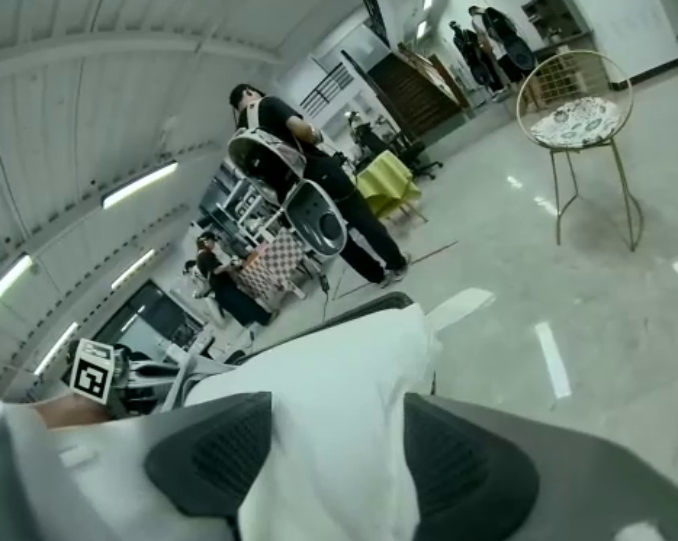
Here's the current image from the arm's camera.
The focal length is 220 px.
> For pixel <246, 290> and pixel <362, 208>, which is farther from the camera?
Pixel <246, 290>
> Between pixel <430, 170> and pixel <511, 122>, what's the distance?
137 centimetres
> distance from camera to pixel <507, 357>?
68 centimetres
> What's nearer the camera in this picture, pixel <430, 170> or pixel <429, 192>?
Pixel <429, 192>
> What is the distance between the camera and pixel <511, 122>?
227 centimetres
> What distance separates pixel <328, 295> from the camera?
227 centimetres
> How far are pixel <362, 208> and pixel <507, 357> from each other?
111 centimetres
